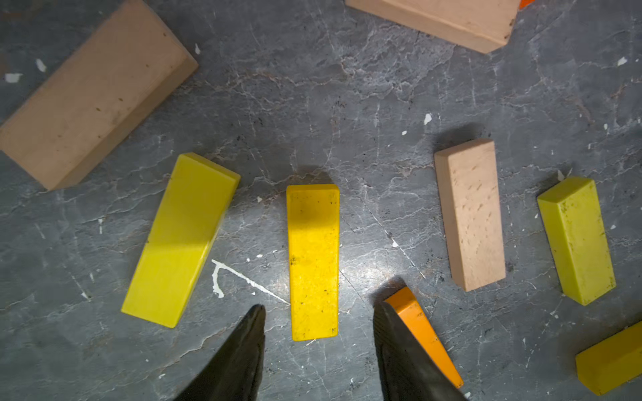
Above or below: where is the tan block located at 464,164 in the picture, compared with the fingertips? Above.
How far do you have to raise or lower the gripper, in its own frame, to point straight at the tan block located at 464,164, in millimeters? Up 43 millimeters.
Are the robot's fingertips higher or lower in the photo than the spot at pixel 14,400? Higher.
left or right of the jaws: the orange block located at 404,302 Right.
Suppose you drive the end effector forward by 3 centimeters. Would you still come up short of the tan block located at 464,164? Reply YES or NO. YES.
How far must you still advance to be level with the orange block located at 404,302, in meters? 0.037 meters.
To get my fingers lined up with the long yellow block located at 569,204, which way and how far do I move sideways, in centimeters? Right 16.2 centimeters.
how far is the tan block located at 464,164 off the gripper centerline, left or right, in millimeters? Right 83 millimeters.
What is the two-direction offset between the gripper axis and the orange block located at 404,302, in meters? Right 0.055 meters, down 0.038 meters.
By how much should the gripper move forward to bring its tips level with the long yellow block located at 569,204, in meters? 0.063 meters.
